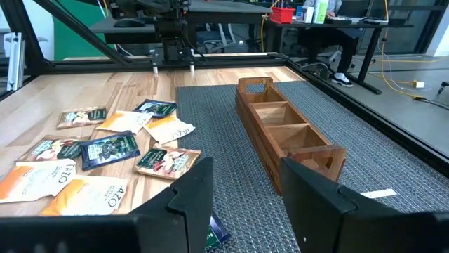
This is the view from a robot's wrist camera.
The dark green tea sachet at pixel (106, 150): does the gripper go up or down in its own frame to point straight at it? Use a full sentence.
In the gripper frame, the vertical direction toward the dark green tea sachet at pixel (106, 150) is down.

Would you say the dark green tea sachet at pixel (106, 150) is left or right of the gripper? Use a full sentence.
To bring the tool in line with the dark green tea sachet at pixel (106, 150), nudge it left.

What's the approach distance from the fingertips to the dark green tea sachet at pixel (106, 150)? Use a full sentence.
Ignoring sideways offset, the dark green tea sachet at pixel (106, 150) is ahead of the fingertips along the approach axis by 21.0 cm.

